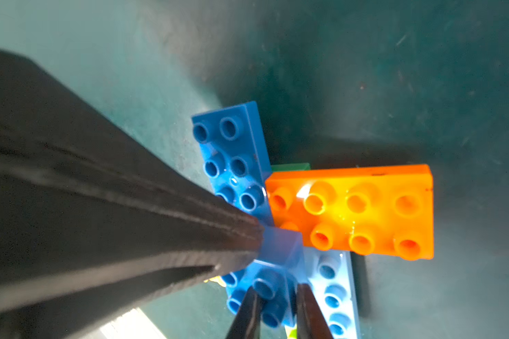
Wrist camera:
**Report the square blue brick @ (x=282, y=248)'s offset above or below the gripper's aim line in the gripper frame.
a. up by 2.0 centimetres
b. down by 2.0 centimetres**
a.

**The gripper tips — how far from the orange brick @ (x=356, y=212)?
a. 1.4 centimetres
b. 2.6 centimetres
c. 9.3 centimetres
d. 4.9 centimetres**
d.

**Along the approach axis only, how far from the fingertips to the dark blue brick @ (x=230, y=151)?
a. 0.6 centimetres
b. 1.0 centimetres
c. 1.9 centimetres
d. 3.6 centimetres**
d.

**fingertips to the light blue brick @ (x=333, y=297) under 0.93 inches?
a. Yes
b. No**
b.

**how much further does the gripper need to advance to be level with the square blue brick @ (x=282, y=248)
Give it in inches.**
0.3 inches.

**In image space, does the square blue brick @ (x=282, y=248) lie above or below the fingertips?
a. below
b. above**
b.

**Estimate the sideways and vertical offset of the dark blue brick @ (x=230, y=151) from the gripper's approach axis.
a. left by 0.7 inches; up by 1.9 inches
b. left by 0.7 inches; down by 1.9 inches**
a.

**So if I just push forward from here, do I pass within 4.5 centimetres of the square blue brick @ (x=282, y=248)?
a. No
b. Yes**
b.

